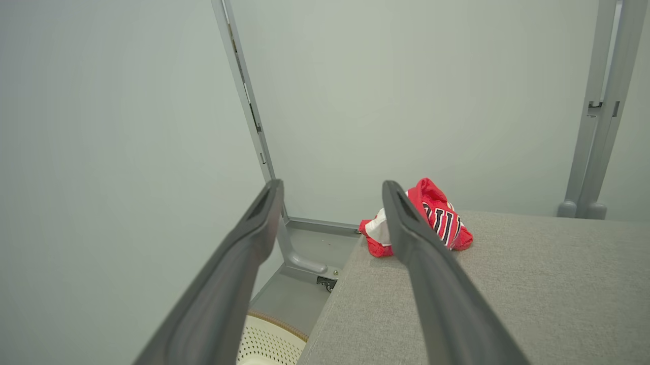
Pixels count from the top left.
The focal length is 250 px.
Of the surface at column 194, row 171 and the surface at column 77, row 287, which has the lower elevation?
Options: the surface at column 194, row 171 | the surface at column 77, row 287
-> the surface at column 77, row 287
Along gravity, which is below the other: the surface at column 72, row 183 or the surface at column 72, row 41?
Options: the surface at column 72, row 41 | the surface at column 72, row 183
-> the surface at column 72, row 183
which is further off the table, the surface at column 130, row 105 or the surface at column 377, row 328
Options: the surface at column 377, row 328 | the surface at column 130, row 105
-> the surface at column 130, row 105
